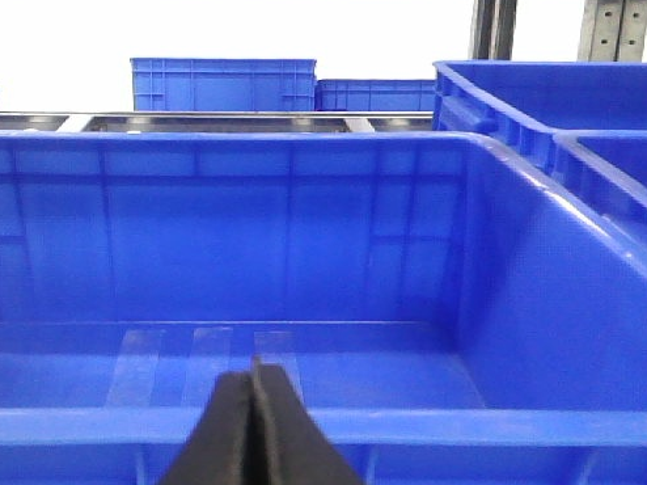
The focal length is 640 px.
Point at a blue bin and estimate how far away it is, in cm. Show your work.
Position in the image: (166, 84)
Edge pixels: (134, 84), (314, 85)
Apparent size = √((314 - 134)² + (85 - 84)²) = 180 px
Physical size ≈ 42.6 cm
Distance = focal length · physical size / apparent size = 640 · 42.6 / 180 = 151.5 cm
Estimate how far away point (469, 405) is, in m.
0.445
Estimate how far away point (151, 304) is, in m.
0.524
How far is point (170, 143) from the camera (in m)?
0.469
